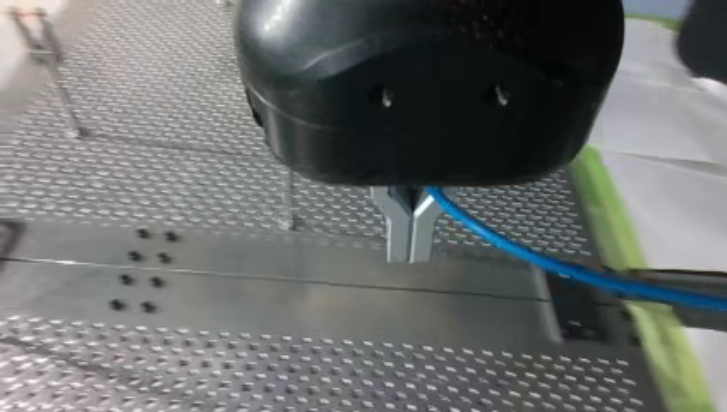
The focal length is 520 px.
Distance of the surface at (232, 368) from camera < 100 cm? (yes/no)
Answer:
Yes.
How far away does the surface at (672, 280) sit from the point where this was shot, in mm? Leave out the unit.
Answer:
606
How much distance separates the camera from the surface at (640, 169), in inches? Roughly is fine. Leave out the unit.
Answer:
29
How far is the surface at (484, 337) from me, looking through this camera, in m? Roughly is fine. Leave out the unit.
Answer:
0.53
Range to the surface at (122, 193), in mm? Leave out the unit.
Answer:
613
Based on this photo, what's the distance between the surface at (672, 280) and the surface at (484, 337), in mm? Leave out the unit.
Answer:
251
